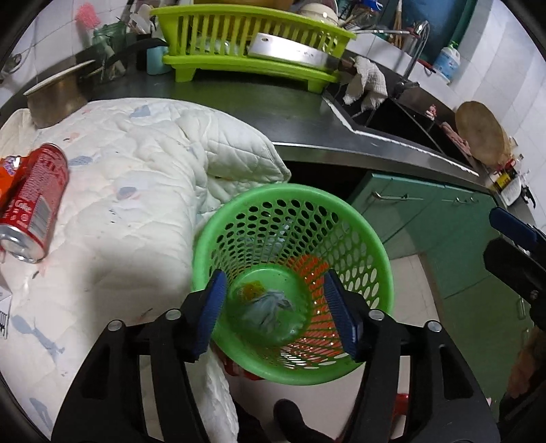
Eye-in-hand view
### Pick the farther one: the spot at (x=207, y=236) or the steel counter seen at (x=273, y=112).
The steel counter seen at (x=273, y=112) lies farther out.

### Please verify whether the lens is less than 36cm from the spot at (x=384, y=234). Answer yes or no.
No

### From where this photo was taken, how far away is the spot at (x=354, y=97)?
36.4cm, roughly.

### farther from camera: the quilted white cloth seen at (x=137, y=164) or the spot at (x=316, y=326)?
That's the spot at (x=316, y=326).

### Between the spot at (x=307, y=102) and the spot at (x=254, y=183), which is at greater depth?
Probably the spot at (x=307, y=102).

### Guess how far the spot at (x=347, y=113) is from the lens.
It's about 38.7cm away.

### what's the real distance the quilted white cloth seen at (x=137, y=164) to the steel counter seen at (x=273, y=112)
roughly 22.9cm

